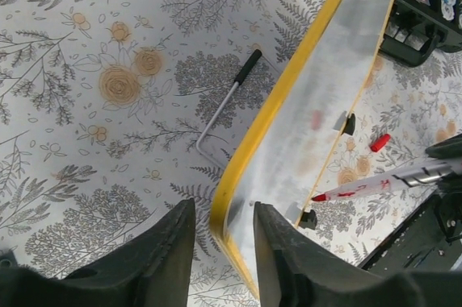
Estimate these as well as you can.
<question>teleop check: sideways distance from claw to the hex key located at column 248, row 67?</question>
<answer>2.4 cm right</answer>
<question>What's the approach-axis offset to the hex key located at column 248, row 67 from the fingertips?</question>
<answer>27.5 cm</answer>
